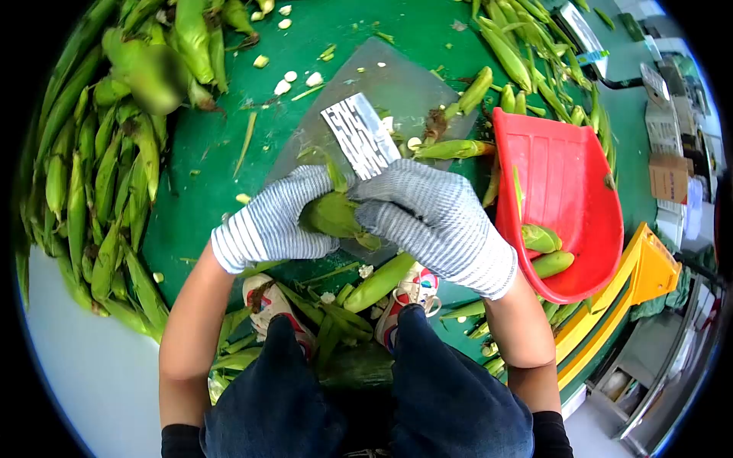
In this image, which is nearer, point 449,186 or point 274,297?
point 449,186

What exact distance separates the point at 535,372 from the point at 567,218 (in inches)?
23.42

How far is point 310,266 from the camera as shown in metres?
0.492

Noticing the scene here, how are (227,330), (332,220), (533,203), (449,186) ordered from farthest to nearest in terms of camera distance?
(533,203) > (227,330) > (332,220) > (449,186)

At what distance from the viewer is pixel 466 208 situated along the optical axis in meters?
0.140

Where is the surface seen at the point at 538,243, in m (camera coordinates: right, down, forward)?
(0.392, 0.035, 0.462)

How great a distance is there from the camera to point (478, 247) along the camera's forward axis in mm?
147

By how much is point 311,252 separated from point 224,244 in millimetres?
87

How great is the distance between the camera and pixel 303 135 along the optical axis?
414 millimetres

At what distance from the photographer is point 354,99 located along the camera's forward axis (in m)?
0.416

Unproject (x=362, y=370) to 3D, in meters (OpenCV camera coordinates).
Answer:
(-0.024, 0.299, 0.435)

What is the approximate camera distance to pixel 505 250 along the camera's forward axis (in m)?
0.164

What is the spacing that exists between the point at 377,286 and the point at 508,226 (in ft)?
0.920

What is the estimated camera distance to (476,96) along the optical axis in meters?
0.433

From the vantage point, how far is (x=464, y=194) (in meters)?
0.139

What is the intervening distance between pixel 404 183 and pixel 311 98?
1.243 feet

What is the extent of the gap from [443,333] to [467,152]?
427mm

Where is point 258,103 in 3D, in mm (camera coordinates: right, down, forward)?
(-238, -256, 390)

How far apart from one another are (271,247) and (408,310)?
0.252 metres

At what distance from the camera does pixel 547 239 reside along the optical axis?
469 mm

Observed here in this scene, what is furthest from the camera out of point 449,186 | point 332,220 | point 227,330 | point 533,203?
point 533,203

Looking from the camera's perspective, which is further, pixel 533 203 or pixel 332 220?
pixel 533 203
